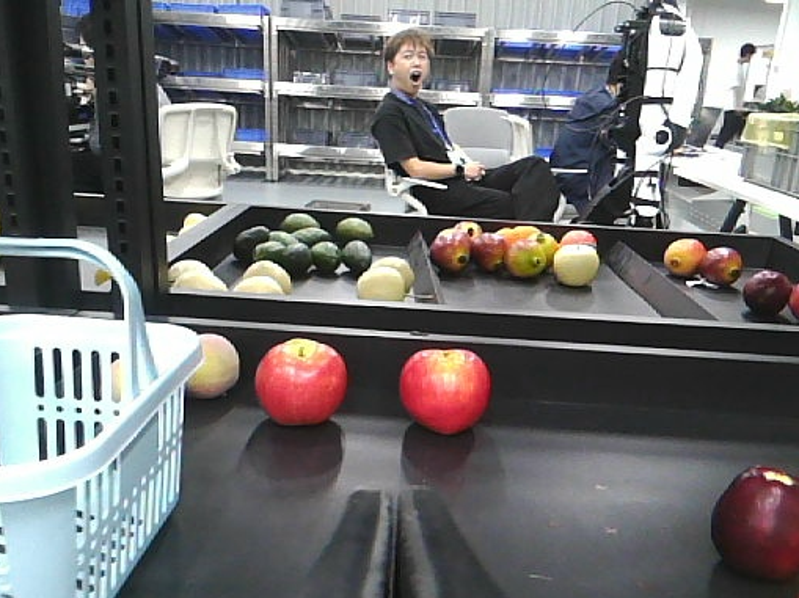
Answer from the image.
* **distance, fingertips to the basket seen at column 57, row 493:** 0.37 m.
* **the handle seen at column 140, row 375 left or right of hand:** Left.
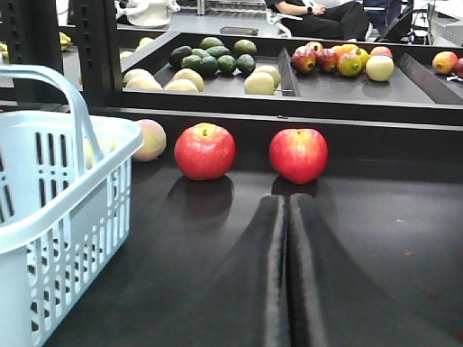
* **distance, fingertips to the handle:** 0.42 m.
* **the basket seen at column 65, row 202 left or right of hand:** Left.
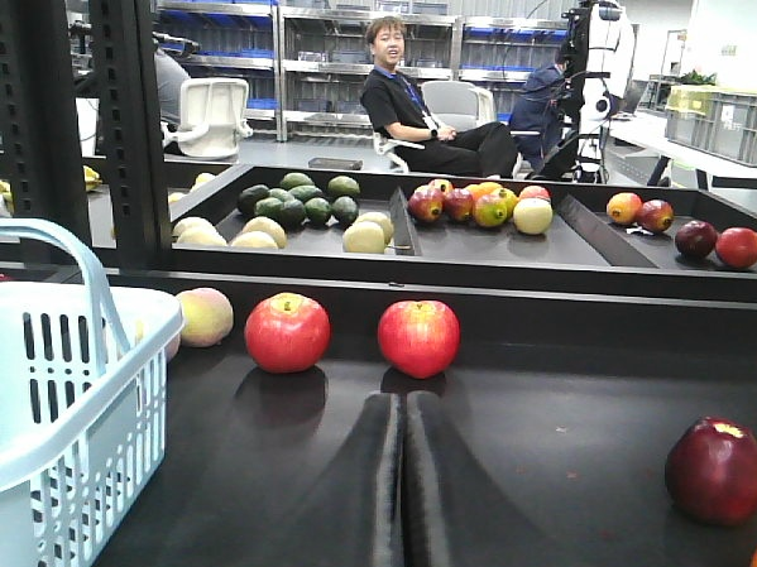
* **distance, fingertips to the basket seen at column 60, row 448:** 0.31 m.
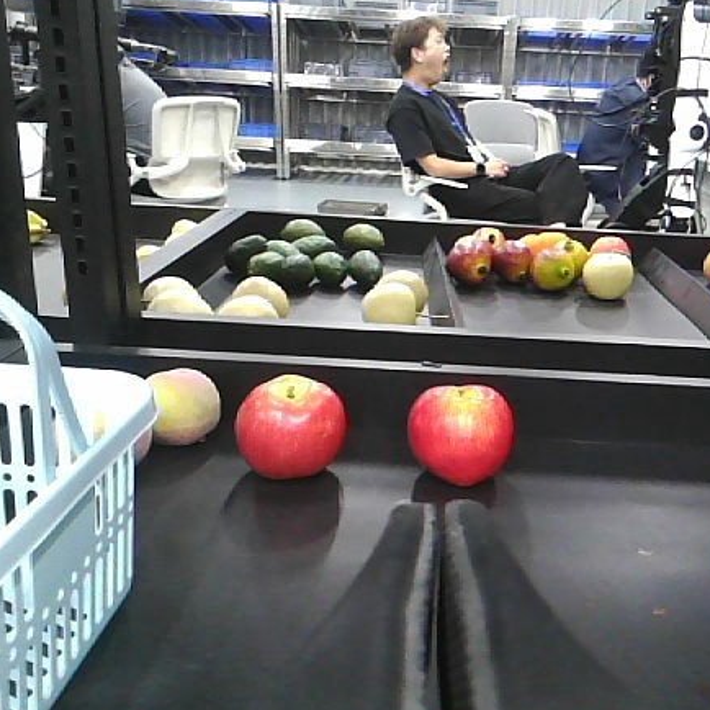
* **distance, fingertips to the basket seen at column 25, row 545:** 0.32 m.
